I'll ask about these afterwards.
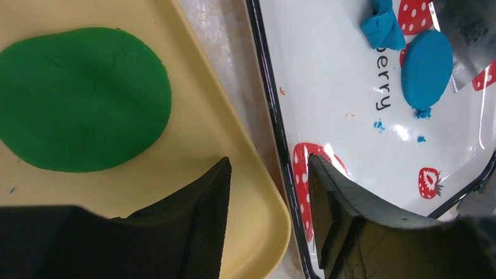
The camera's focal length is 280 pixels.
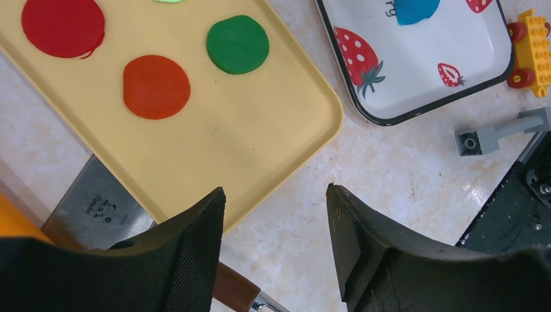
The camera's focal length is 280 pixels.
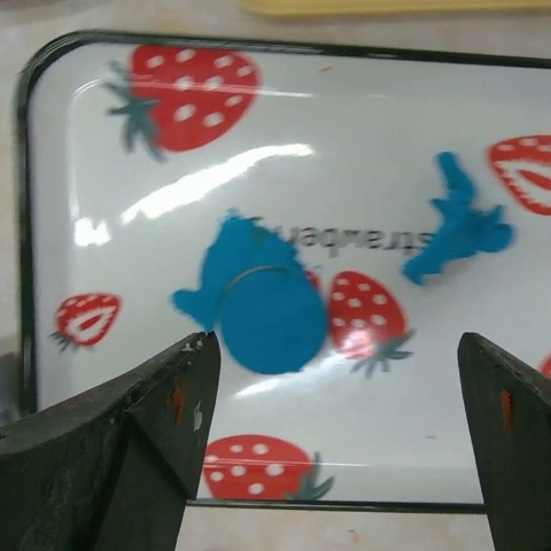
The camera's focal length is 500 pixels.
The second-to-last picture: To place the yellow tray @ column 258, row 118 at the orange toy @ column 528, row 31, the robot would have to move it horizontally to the right in the image.
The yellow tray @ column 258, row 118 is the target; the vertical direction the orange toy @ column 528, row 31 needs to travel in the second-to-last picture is down.
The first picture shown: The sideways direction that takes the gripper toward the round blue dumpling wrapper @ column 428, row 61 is right.
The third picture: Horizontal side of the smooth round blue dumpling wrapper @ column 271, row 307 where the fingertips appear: right
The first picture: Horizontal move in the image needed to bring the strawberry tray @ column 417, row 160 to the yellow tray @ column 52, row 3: left.
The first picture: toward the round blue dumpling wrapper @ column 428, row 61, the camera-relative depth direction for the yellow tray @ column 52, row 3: farther
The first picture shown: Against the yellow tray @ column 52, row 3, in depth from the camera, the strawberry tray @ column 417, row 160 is farther.
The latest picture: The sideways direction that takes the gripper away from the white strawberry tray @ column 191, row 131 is right.
